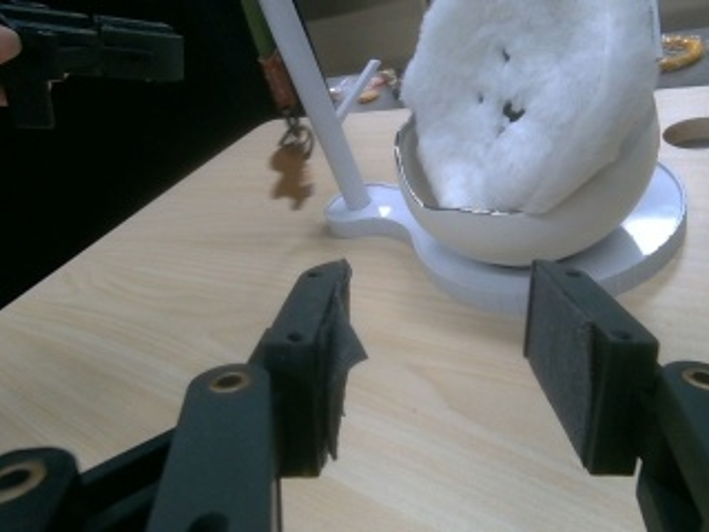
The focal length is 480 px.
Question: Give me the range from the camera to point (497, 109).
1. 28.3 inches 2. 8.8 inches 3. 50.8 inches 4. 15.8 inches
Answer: 2

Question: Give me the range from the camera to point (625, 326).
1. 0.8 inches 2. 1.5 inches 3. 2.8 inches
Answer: 3

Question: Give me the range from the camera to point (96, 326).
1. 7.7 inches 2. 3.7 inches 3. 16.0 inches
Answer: 3

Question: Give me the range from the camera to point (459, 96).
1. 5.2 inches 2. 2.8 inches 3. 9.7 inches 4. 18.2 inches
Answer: 3

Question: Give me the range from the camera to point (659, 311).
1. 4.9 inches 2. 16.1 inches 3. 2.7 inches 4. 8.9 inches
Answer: 4

